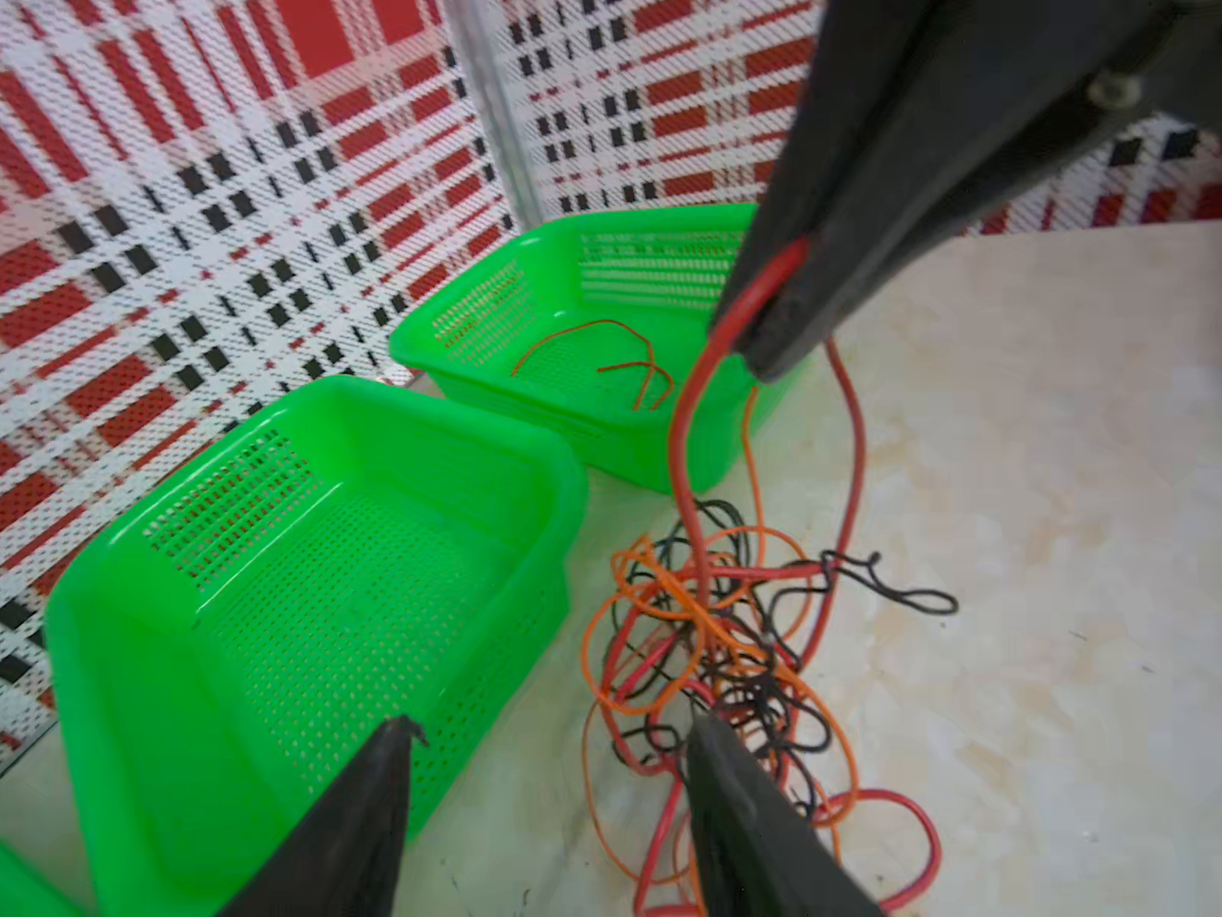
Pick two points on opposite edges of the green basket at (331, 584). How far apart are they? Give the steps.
Actual size ≈ 28.7 cm
Edge pixels: (63, 724), (578, 526)
Size in pixels = √((578 - 63)² + (724 - 526)²) = 552 px
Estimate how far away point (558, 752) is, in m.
0.272
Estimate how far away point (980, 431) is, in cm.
32.4
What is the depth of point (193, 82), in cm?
47.6
